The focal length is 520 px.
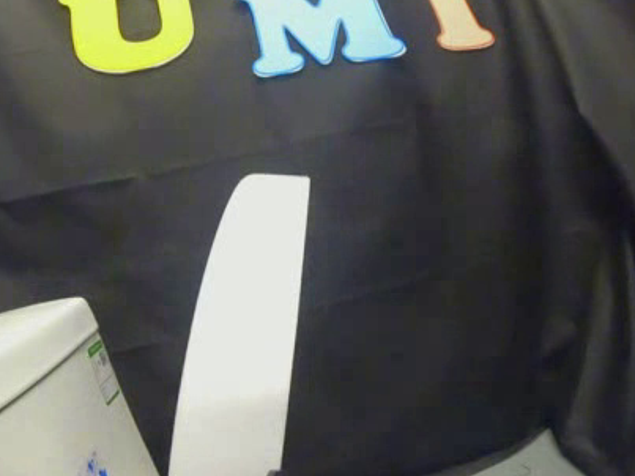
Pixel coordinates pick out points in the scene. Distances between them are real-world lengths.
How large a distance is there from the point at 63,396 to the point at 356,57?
112.0cm

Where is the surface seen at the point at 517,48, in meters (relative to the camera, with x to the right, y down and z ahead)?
(0.564, -0.621, 1.290)

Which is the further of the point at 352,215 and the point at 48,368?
the point at 352,215

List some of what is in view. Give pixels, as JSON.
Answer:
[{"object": "white toilet lid", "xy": [241, 331]}]

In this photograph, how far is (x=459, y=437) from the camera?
120.6cm

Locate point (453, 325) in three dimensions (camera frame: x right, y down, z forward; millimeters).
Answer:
(331, 237, 1205)

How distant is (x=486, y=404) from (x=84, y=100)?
4.217ft

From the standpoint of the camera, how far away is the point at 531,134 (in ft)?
4.219

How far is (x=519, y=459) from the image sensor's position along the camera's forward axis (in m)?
1.171

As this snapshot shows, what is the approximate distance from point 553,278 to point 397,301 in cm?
46.5

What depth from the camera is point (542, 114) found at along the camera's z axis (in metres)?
1.272

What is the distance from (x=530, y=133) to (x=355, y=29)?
21.61 inches

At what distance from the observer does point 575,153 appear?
1236 mm

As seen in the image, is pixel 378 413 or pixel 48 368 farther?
pixel 378 413

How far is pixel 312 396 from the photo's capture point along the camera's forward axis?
3.619 ft

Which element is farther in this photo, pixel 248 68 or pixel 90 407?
pixel 248 68

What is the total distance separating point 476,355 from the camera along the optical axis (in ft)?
4.006

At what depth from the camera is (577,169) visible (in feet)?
4.039
